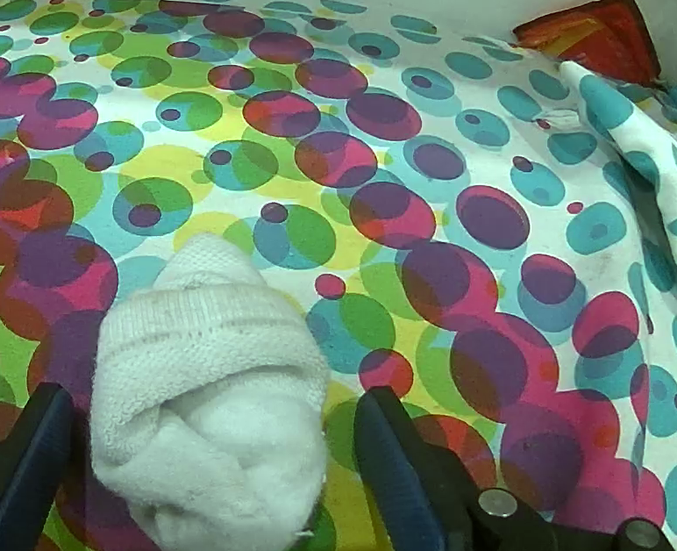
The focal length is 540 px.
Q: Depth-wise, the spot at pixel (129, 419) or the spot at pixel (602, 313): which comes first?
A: the spot at pixel (129, 419)
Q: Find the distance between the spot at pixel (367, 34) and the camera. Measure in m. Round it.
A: 0.24 meters
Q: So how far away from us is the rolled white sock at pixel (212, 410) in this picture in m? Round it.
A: 0.09 meters
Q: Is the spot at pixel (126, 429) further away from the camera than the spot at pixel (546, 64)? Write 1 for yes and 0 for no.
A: 0
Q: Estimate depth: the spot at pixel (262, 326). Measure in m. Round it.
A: 0.10 meters
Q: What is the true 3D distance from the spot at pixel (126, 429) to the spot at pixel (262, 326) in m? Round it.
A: 0.03 meters
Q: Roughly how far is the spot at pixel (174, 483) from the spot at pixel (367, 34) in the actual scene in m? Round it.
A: 0.22 meters
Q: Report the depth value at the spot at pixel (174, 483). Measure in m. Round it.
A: 0.08 meters
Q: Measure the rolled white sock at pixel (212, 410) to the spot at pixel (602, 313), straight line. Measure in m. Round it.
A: 0.12 meters
